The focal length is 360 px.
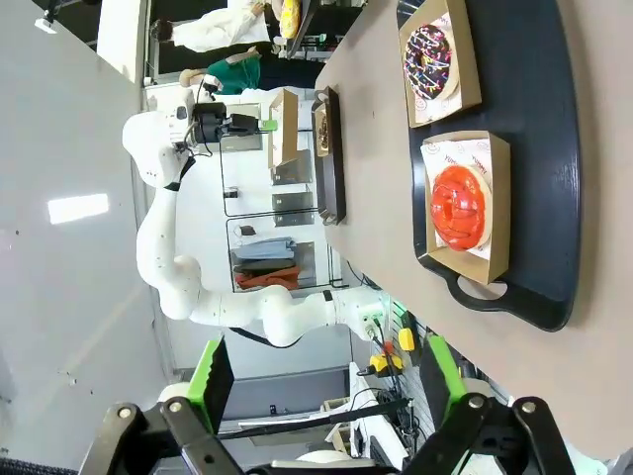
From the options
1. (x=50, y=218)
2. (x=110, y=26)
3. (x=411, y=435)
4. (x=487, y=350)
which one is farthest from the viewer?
(x=110, y=26)

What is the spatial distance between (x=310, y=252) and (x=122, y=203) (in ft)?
7.616

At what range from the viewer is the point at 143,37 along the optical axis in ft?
11.808

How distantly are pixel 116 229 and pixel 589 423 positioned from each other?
3907mm

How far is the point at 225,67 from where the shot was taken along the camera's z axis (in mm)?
2670

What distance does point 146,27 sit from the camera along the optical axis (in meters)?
3.572

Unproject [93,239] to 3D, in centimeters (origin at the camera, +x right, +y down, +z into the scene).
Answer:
(-204.9, -5.6, 278.0)

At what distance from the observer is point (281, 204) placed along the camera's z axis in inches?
172.32

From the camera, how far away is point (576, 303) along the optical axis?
0.240 metres

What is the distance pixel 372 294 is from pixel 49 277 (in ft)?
7.421

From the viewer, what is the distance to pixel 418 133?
1.444 ft

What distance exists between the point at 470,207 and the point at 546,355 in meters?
0.160

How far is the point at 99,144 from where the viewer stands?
2.955m

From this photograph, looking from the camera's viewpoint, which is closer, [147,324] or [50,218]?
[50,218]

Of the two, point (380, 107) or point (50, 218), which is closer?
point (380, 107)

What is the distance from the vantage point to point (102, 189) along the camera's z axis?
303.5 cm

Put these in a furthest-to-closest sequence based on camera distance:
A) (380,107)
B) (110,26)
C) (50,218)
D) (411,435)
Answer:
1. (110,26)
2. (50,218)
3. (411,435)
4. (380,107)

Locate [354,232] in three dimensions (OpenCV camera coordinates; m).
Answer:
(0.083, -0.035, 0.891)

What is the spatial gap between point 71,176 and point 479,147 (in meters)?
3.101

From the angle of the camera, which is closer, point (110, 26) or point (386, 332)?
point (386, 332)

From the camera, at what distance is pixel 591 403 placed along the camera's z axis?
21.5 cm

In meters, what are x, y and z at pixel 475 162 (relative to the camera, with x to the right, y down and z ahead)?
(0.146, -0.079, 0.313)

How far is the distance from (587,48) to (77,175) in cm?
328.7
